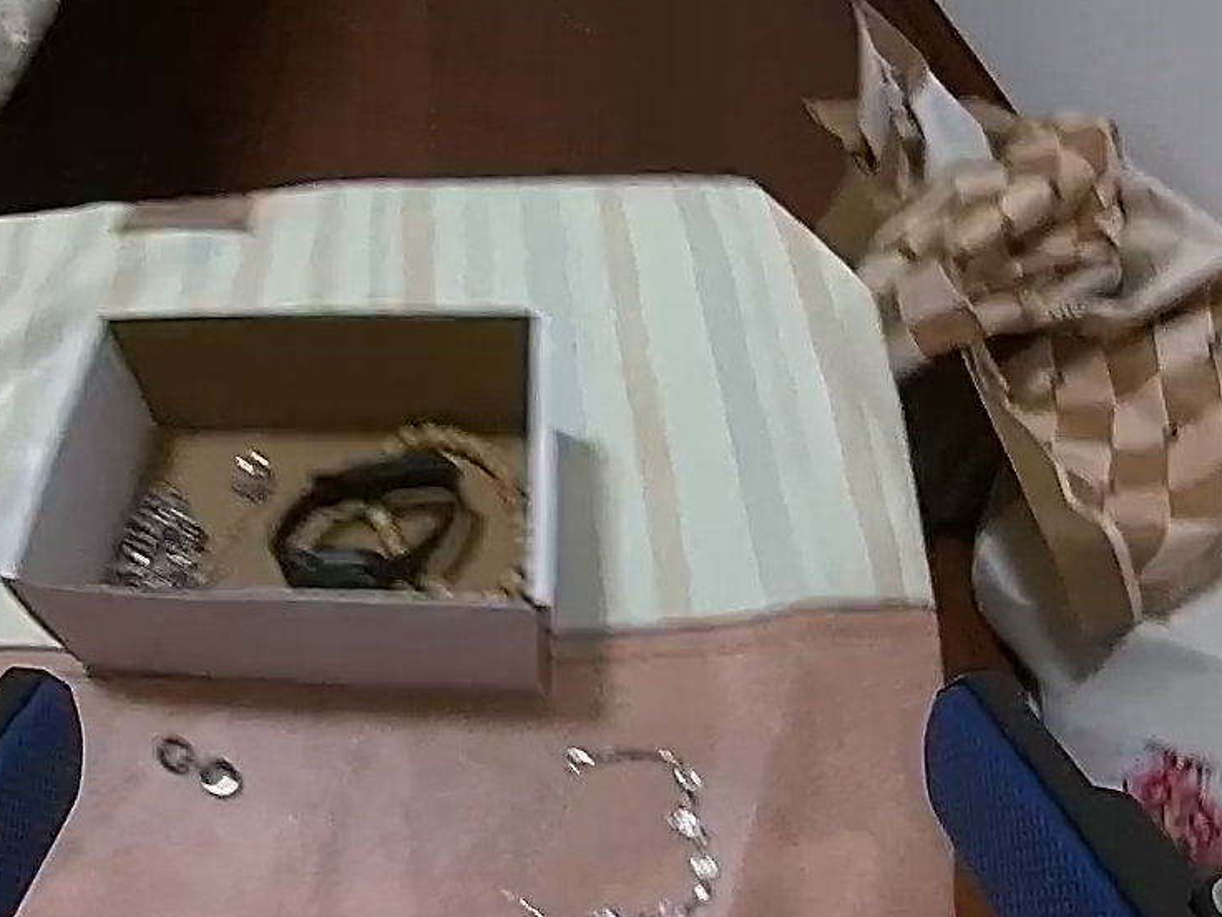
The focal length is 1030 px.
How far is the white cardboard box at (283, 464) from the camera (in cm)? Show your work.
Real span ≈ 13.7 cm
Endpoints: (276, 680), (289, 313)
Apparent span = sqrt((289 - 276)^2 + (680 - 313)^2) = 367 px
Distance from the camera = focal length * real span / apparent span = 1030 * 13.7 / 367 = 38.4 cm
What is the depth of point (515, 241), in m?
0.495
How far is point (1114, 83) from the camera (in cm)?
92.8
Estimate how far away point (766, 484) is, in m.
0.401
